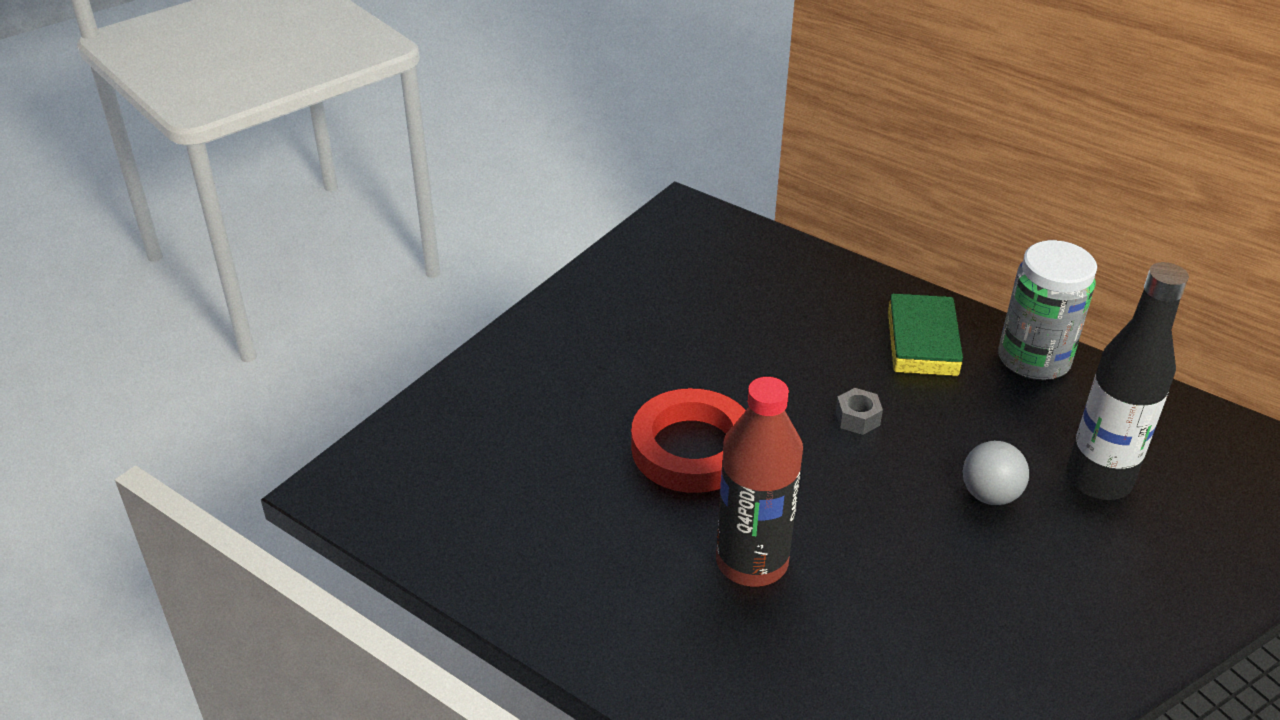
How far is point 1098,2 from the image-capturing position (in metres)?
1.416

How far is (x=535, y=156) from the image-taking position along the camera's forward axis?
2.747 metres

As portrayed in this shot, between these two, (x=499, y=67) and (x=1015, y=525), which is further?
(x=499, y=67)

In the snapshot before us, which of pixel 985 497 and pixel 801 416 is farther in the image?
pixel 801 416

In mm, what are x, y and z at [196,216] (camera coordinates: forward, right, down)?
(2568, -882, -285)

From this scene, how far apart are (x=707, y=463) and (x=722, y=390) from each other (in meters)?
0.129

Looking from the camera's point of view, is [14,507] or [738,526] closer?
[738,526]

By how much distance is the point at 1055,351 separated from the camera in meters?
1.250

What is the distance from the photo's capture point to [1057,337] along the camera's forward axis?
1239mm

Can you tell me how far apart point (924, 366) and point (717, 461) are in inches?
10.17

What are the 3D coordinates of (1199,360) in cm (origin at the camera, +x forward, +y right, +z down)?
(157.8, 68.4, 0.1)

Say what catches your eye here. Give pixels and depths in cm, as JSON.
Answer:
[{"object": "bottle", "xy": [1129, 391], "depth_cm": 107.8}]

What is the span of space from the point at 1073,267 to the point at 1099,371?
5.89 inches

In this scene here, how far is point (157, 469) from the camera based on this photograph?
6.679 feet

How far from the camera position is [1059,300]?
121.0 cm

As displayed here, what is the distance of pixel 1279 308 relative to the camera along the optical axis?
4.856 feet

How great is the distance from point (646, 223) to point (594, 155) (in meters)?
1.303

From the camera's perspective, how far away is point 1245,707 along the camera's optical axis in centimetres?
97.7
